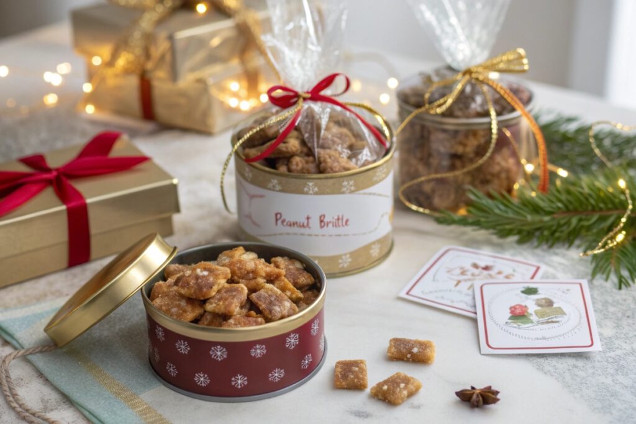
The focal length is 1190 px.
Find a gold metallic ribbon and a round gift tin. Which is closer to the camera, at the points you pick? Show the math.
Gold metallic ribbon: pixel (481, 81), depth ≈ 85.7 cm
Round gift tin: pixel (195, 342), depth ≈ 67.9 cm
Comparison: 67.9 < 85.7
Answer: round gift tin
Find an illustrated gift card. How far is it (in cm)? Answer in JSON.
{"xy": [461, 277], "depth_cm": 80.6}
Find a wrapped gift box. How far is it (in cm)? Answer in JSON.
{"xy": [186, 97], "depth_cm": 102.9}
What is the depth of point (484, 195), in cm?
85.9
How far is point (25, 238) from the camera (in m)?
0.798
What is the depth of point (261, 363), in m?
0.684
